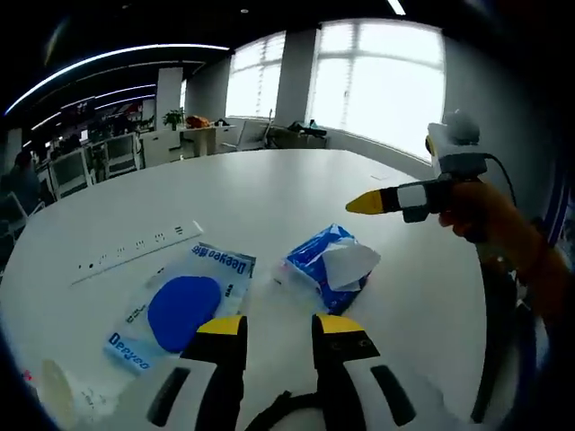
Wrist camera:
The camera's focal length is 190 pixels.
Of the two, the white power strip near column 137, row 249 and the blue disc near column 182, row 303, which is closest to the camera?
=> The blue disc is closest.
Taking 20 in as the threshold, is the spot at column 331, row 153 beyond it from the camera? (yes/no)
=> yes
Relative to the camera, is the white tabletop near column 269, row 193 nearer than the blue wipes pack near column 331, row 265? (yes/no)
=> no
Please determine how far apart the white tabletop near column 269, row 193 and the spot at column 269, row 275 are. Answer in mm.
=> 296 mm or so.
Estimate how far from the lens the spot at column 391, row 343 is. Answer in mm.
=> I'd estimate 186 mm.
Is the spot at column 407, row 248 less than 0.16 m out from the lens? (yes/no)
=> no
